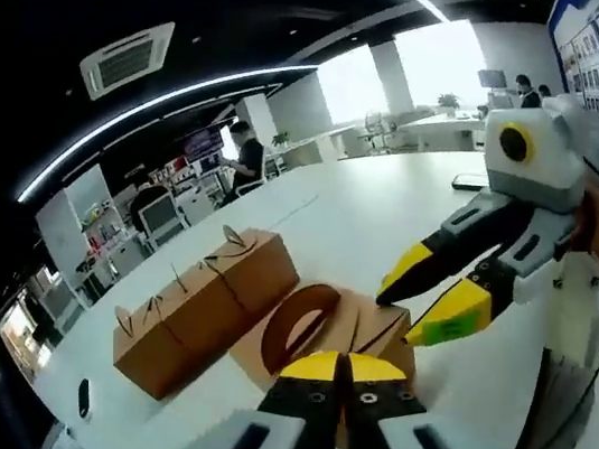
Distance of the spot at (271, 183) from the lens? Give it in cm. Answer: 120.3 centimetres
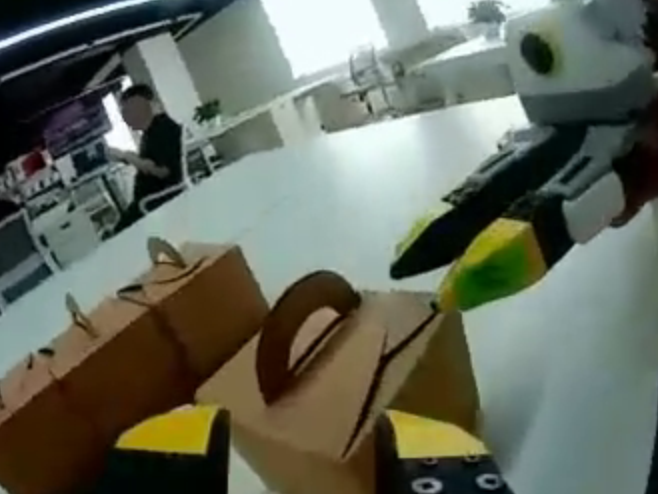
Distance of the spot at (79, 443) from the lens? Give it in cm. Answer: 25.2 centimetres
